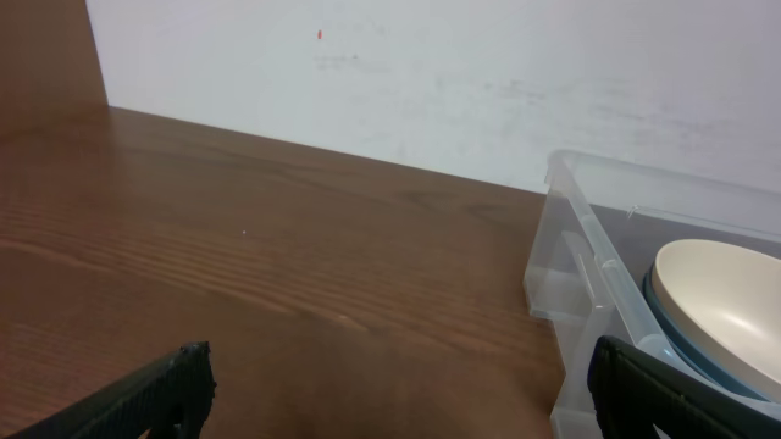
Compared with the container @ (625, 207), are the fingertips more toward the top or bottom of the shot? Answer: bottom
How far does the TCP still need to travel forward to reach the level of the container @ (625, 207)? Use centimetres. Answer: 27.7
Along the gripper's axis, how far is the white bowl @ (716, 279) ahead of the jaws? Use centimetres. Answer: 20.3
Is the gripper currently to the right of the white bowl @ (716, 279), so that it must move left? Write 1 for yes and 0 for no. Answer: 0
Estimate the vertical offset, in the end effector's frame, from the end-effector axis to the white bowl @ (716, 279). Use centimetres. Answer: 11.7 down
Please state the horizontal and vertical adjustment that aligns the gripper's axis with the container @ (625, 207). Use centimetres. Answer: 22.4 right; 8.5 down
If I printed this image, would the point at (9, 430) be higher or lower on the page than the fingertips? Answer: lower
